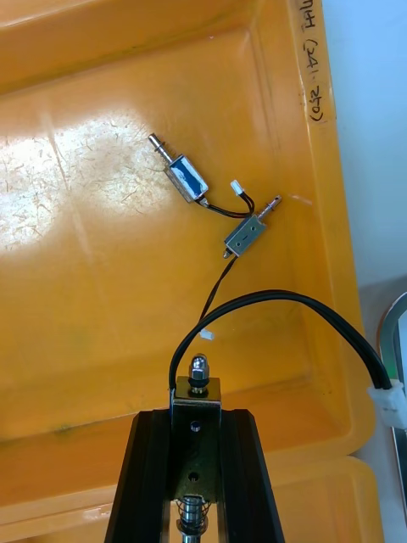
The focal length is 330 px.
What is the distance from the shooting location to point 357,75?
228 millimetres

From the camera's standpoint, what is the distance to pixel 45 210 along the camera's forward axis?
247 mm

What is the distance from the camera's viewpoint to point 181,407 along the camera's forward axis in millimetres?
98

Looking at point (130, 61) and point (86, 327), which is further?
point (86, 327)

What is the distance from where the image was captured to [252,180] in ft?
0.793

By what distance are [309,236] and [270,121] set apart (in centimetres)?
8.4

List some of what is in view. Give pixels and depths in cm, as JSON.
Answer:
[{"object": "yellow bin", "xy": [85, 280], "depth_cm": 26.2}]

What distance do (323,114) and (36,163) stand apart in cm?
19.4

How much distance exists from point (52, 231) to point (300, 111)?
0.621 ft

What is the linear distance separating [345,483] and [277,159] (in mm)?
245

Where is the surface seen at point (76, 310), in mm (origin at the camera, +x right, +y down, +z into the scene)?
(-96, 38, 268)

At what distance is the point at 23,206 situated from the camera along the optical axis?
0.809 ft

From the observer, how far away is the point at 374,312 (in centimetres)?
27.1

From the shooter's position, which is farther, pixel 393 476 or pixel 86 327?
pixel 393 476

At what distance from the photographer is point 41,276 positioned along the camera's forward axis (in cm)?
26.0

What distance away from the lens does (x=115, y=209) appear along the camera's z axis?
0.812 feet

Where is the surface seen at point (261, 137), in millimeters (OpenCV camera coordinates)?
(47, -88, 234)

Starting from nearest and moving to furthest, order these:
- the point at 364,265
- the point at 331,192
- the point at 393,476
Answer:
the point at 331,192
the point at 364,265
the point at 393,476
